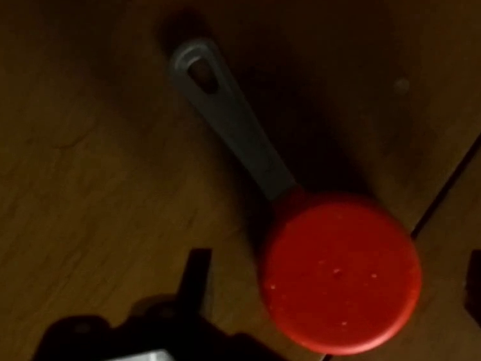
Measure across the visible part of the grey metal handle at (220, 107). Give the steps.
Actual size ≈ 6.8 cm
Edge pixels: (183, 44), (274, 199)
Size in the image = √((274 - 183)² + (199 - 44)²) = 180 px
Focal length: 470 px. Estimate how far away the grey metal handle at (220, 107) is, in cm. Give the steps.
Distance = focal length × actual size / size in the image = 470 × 6.8 / 180 = 17.8 cm
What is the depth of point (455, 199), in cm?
18.0
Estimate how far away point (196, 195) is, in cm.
18.5
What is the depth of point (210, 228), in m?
0.186
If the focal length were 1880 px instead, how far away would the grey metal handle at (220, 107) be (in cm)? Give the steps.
Distance = focal length × actual size / size in the image = 1880 × 6.8 / 180 = 71.0 cm
